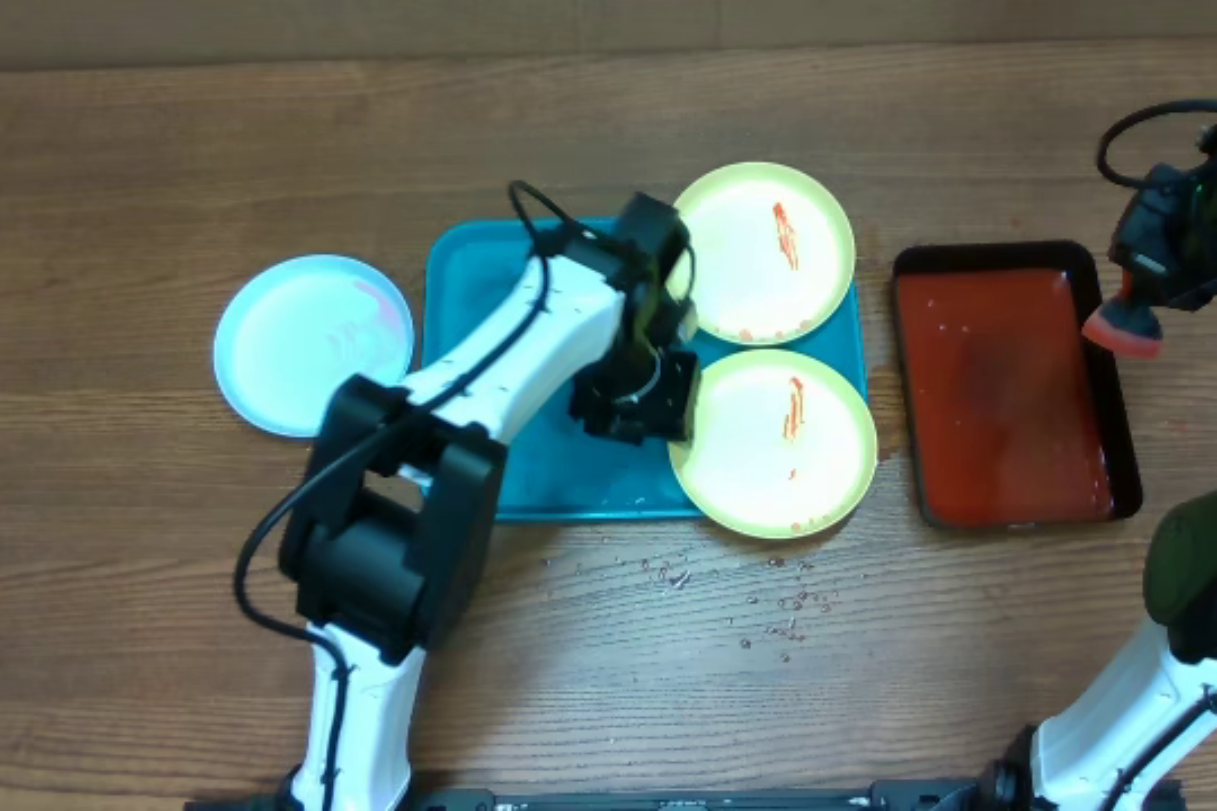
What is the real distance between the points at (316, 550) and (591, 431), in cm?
35.5
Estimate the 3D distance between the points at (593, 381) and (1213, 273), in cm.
42.2
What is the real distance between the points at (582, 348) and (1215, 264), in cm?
40.0
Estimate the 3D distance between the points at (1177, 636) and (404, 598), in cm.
39.3
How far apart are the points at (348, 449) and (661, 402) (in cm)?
34.6
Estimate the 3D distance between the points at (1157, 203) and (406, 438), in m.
0.51
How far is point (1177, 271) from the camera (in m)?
0.66
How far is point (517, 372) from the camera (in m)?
0.56
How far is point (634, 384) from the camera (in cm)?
78.4
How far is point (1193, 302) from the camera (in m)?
0.68
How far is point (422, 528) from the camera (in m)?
0.51
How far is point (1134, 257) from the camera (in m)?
0.67
